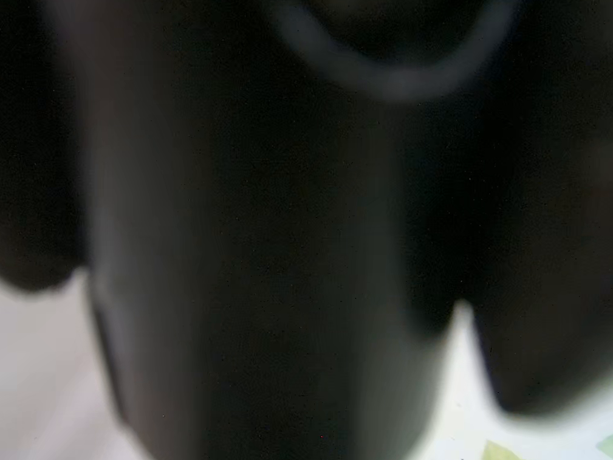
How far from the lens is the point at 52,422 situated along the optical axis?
0.166 metres

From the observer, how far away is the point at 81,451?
157 mm

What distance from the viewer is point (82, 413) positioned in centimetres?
17.1

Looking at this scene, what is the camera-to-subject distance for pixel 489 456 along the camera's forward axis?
17.8 cm

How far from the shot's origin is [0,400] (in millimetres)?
172

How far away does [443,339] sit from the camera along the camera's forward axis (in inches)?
2.39

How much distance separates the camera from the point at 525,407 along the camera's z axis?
0.175 feet

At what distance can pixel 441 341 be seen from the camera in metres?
0.061

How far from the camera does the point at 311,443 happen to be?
2.18 inches
